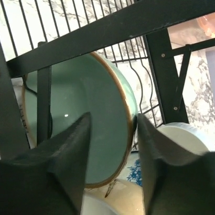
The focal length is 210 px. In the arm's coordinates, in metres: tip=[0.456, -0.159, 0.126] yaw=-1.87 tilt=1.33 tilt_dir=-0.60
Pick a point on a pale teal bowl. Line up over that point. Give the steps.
Pale teal bowl: at (85, 105)
Going straight down, the gripper lands at: (55, 126)
Error right in the image ≈ 0.011 m
Error up in the image ≈ 0.018 m
Image right, in the arm's axes = (cos(yaw), sin(yaw)) = (cos(-1.87), sin(-1.87)) = (-0.295, -0.956)
Image up, in the arm's axes = (-sin(yaw), cos(yaw)) = (0.956, -0.295)
Move = error right · image right + error up · image up = 0.011 · (-0.295, -0.956) + 0.018 · (0.956, -0.295) = (0.014, -0.016) m
Goal = tip + move = (0.456, -0.159) + (0.014, -0.016) = (0.470, -0.175) m
Distance to move = √(0.014² + (-0.016)²) = 0.021 m
Lined up before moving (within 0.02 m)? 0.021 ≥ 0.02, so no
